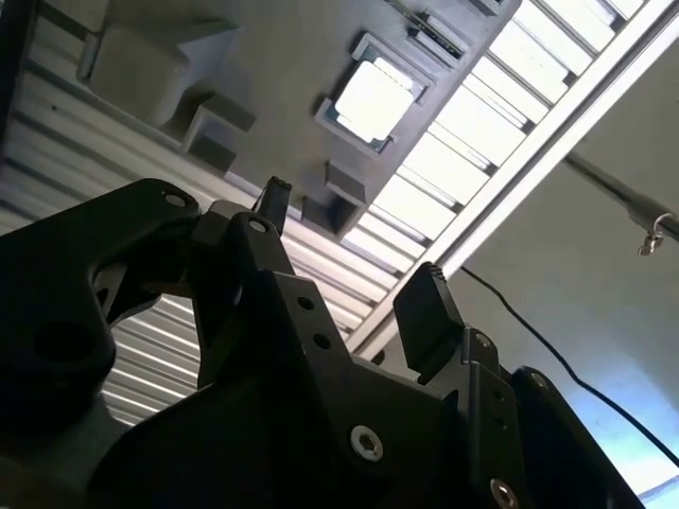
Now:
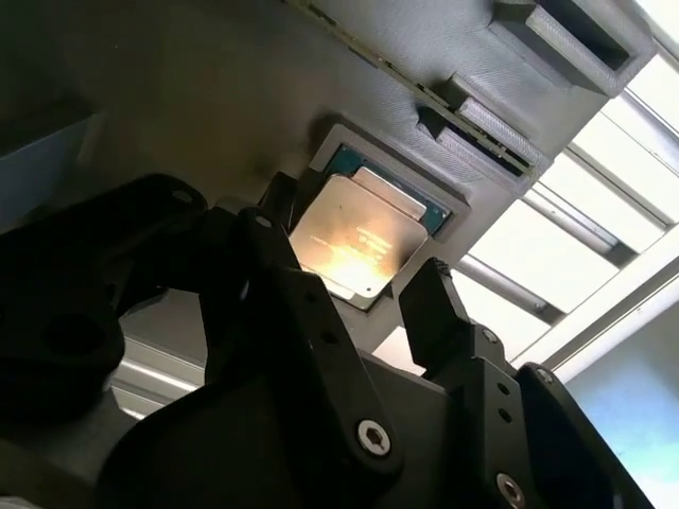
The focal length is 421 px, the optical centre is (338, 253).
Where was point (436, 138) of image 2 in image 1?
[416, 36]
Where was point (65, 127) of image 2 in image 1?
[230, 30]
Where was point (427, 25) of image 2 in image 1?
out of view
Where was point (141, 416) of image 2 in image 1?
hidden
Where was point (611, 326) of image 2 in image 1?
[527, 178]
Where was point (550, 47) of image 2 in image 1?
out of view
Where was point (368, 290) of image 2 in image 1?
[380, 134]
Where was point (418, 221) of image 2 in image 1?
[408, 90]
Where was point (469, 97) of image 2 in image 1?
[432, 15]
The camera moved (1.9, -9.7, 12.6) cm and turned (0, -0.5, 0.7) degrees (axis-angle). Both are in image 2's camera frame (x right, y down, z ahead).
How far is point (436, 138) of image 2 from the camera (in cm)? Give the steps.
Same point in image 1: (416, 36)
Lens distortion: small
With the camera's turn undone = (416, 36) rotated by (0, 0.5, -0.7) degrees = (417, 35)
Shift in y = 35 - 138 = -103 px
Pixels from centre = 35 - 253 = -218 px
Depth = (focal length * move down - pixels from centre * move ahead) / shift = (421 * (-9.7) - (-218) * 12.6) / (-103) = (-4083.7 - (-2746.8)) / (-103) = -1336.9 / (-103) = 13.0 cm
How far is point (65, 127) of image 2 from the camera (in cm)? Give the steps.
Same point in image 1: (230, 30)
Lens distortion: small
With the camera's turn undone = (230, 30) rotated by (0, 0.5, -0.7) degrees = (231, 32)
Shift in x = 231 - 65 = 166 px
Pixels from centre = 231 - 338 = -107 px
Depth = (focal length * move right - pixels from centre * move ahead) / shift = (421 * 1.9 - (-107) * 12.6) / 166 = (799.9 - (-1348.2)) / 166 = 2148.1 / 166 = 12.9 cm
